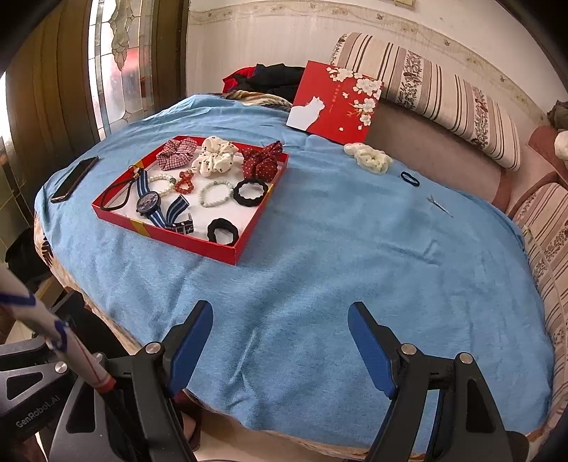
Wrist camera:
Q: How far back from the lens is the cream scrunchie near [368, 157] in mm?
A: 463 mm from the camera.
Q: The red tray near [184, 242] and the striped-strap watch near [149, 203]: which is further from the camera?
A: The striped-strap watch.
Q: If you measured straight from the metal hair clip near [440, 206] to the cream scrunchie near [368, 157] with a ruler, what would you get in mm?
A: Around 215 mm.
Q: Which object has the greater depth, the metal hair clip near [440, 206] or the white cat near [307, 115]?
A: I think the white cat.
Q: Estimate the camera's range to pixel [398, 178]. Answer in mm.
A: Pixel [398, 178] sits about 466 mm away.
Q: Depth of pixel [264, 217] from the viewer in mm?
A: About 307 mm from the camera.
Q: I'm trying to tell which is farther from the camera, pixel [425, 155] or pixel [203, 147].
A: It would be pixel [425, 155].
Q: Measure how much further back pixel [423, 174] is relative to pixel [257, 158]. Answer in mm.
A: 213 mm farther.
